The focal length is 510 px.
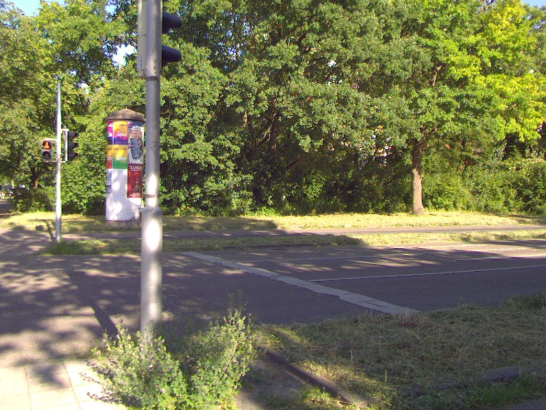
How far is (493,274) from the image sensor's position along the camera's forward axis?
1013 cm

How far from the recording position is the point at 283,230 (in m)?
19.0

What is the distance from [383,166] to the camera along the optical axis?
36.0m

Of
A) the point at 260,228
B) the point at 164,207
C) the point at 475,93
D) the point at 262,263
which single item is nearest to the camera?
the point at 262,263

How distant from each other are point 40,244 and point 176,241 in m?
3.76

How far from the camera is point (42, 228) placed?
17.0 metres

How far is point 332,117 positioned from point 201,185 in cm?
780

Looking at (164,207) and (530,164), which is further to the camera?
(530,164)

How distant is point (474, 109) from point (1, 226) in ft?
66.2

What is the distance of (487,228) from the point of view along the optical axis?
2159 centimetres

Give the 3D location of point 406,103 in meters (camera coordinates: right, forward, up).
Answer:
(5.80, 23.36, 4.32)

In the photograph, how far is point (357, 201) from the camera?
3405 centimetres

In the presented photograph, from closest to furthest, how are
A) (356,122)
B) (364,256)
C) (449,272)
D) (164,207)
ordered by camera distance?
(449,272) < (364,256) < (356,122) < (164,207)

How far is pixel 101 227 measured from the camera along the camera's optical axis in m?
17.9

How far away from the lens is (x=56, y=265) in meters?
10.2

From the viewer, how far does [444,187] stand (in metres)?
36.1

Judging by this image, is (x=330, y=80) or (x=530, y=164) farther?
(x=530, y=164)

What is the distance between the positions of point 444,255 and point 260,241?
211 inches

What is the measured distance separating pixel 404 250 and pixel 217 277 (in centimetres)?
690

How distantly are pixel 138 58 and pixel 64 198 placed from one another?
23415mm

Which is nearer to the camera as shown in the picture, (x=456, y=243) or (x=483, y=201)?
(x=456, y=243)

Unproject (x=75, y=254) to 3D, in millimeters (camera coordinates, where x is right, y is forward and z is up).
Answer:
(-4837, 12160, -1171)

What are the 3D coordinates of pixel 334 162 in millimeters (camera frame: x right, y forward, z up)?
(4294, 37169, 2931)
